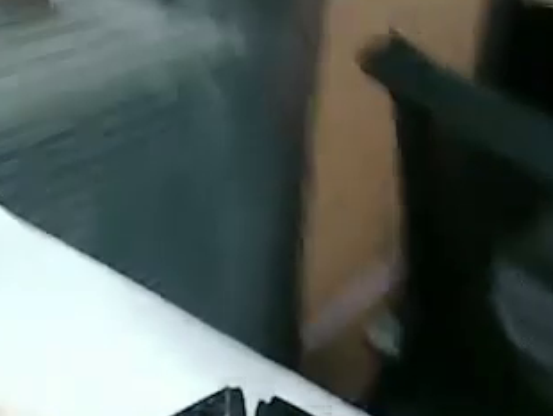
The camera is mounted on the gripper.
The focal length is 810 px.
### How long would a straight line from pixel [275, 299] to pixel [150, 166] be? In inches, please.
11.3

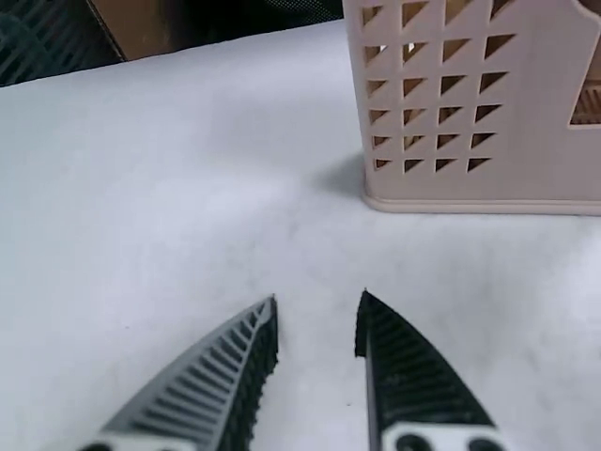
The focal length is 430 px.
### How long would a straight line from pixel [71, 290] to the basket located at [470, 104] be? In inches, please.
8.2

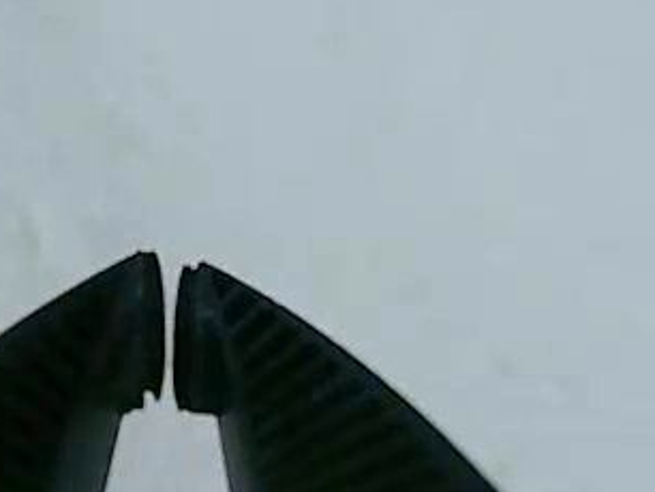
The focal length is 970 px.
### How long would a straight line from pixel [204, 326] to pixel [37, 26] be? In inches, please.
7.3

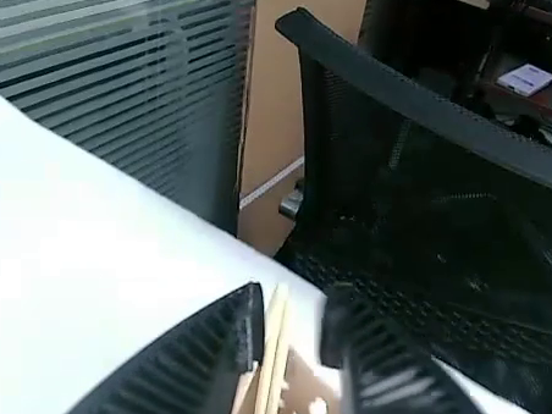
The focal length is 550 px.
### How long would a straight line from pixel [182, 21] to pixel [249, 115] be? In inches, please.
9.7

